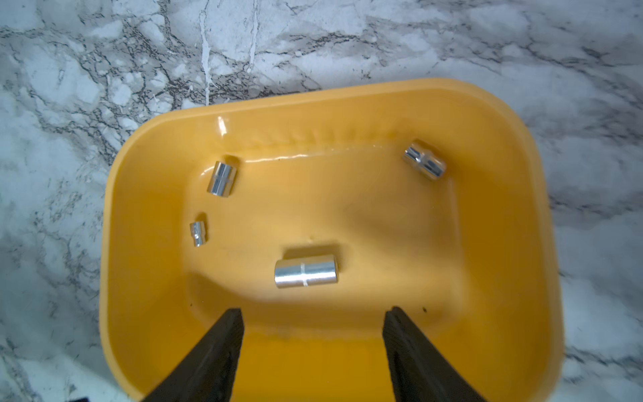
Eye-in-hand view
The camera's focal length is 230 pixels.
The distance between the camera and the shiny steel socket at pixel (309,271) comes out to 16.7 cm.
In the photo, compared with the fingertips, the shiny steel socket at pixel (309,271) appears higher.
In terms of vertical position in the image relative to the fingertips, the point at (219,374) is further down.
